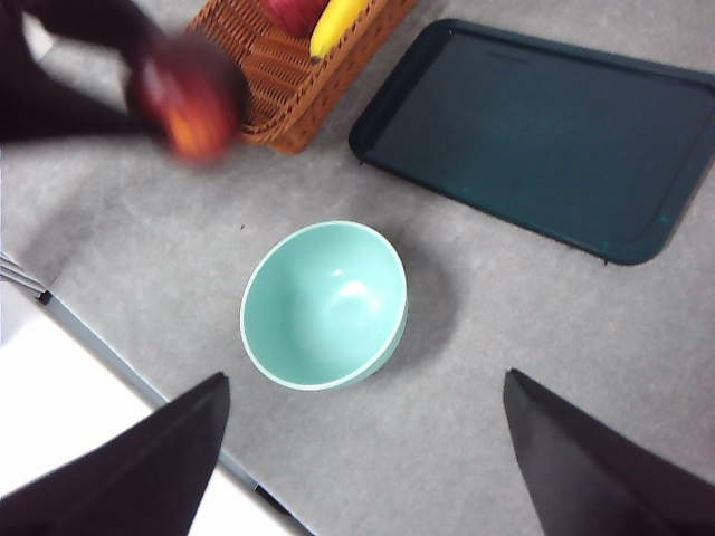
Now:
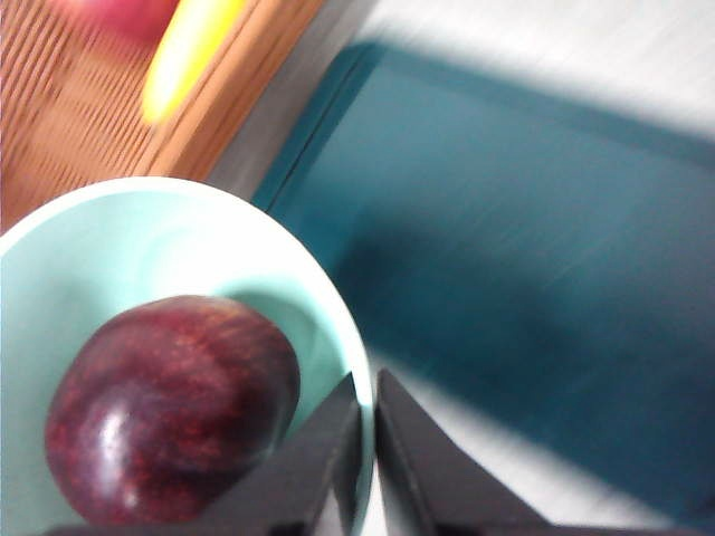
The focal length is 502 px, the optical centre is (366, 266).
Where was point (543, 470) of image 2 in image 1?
[531, 236]
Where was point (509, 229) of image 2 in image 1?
[524, 116]
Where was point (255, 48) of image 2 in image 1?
[378, 18]
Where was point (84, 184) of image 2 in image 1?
[261, 102]
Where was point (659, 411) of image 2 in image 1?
[601, 201]
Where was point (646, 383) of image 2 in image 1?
[595, 188]
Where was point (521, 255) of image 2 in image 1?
[529, 129]
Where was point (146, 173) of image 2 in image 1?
[316, 75]
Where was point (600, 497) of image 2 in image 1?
[563, 247]
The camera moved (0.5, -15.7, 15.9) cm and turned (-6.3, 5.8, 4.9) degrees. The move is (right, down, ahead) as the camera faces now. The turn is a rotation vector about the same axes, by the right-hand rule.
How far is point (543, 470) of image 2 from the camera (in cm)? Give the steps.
Match in image 1: (531, 236)
Lens distortion: small
Without the rotation = (531, 236) rotated by (6.3, -5.8, -4.9) degrees = (473, 170)
Parallax in y = 170 - 470 = -300 px
Pixels from centre = 170 - 266 = -96 px
Depth = (focal length * move down - pixels from centre * move ahead) / parallax = (502 * (-15.7) - (-96) * 15.9) / (-300) = (-7881.4 - (-1526.4)) / (-300) = -6355 / (-300) = 21.2 cm
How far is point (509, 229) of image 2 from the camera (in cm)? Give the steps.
Match in image 1: (524, 116)
Lens distortion: small
Without the rotation = (524, 116) rotated by (6.3, -5.8, -4.9) degrees = (459, 47)
Parallax in y = 47 - 229 = -182 px
Pixels from centre = 47 - 266 = -219 px
Depth = (focal length * move down - pixels from centre * move ahead) / parallax = (502 * (-15.7) - (-219) * 15.9) / (-182) = (-7881.4 - (-3482.1)) / (-182) = -4399.3 / (-182) = 24.2 cm
